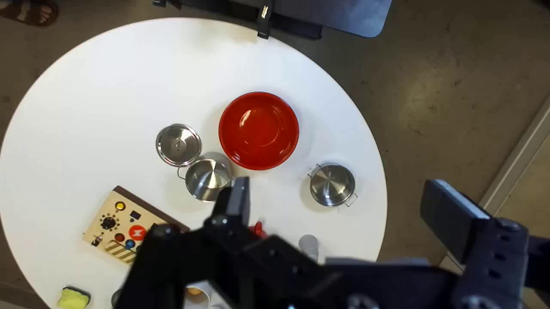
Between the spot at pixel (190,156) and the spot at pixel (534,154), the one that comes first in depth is the spot at pixel (190,156).
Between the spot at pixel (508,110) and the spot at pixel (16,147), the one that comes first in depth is the spot at pixel (16,147).
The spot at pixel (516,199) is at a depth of 1.35 m.
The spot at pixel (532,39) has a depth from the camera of 1.29 m.
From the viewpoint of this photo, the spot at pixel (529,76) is 1.33 m away.
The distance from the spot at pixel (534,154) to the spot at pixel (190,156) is 1.40 m.
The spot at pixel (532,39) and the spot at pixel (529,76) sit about 0.15 m from each other.
